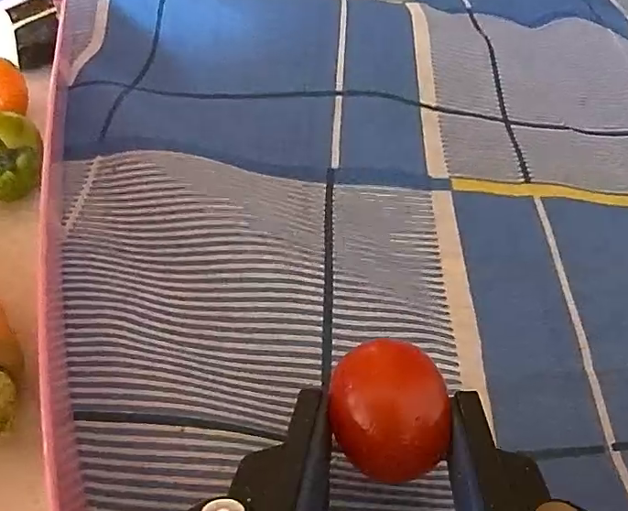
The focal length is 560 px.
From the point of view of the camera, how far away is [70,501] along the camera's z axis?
10.7cm

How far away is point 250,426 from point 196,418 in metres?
0.014

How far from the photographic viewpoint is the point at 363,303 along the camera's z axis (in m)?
0.167

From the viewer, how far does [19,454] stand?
0.126m

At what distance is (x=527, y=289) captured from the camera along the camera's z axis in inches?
6.78

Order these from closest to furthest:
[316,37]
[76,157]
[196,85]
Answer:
[76,157] < [196,85] < [316,37]

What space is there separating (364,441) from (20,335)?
0.106 m

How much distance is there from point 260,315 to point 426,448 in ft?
0.234

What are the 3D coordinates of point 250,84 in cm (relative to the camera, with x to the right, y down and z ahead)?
(-2.9, -7.5, 24.1)

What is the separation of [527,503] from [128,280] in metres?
0.132

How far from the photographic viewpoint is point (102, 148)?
0.211m

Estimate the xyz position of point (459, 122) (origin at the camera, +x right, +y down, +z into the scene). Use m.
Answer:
(0.062, -0.058, 0.232)

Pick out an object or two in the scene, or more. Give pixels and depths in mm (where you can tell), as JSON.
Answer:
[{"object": "pink tray", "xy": [57, 317]}, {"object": "red tomato", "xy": [388, 410], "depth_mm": 107}]

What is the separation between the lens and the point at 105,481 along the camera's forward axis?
0.125m

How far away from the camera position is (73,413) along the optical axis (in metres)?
0.137

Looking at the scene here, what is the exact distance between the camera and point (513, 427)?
5.46 inches

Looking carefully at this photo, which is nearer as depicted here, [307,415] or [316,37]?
[307,415]

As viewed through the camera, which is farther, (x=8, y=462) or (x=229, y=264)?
(x=229, y=264)
